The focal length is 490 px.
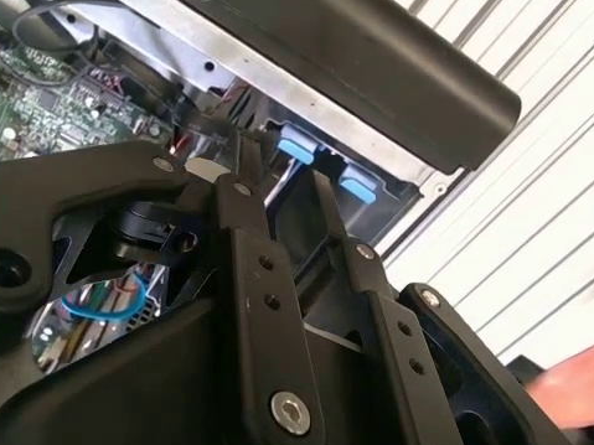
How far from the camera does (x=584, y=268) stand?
0.431 meters

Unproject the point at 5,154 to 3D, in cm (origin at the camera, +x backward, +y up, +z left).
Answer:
(-34.0, 4.9, 21.3)

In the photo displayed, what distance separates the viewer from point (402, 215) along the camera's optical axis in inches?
8.16

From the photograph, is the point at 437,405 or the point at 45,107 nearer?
the point at 437,405

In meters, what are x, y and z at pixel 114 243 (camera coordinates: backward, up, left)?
(-0.109, -0.005, 0.041)

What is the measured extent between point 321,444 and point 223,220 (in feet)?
0.177

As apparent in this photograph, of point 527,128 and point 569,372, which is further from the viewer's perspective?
point 569,372

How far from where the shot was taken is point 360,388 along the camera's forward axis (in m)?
0.089

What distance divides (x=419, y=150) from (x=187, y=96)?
0.196 m

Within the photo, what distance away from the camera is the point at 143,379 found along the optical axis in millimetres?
68

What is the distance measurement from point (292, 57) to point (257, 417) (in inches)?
5.09

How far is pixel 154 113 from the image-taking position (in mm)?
330

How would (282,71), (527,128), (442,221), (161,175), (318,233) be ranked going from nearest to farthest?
(161,175), (318,233), (282,71), (527,128), (442,221)

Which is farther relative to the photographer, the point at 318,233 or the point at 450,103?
the point at 450,103

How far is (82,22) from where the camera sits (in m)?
0.306

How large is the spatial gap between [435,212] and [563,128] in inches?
4.21

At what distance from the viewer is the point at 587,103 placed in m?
0.348

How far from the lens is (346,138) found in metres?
0.182

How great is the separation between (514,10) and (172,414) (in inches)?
13.08

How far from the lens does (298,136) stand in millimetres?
196

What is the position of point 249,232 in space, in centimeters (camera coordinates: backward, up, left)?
(-10.2, -0.2, 1.0)

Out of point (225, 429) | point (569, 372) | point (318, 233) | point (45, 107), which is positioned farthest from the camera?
point (569, 372)
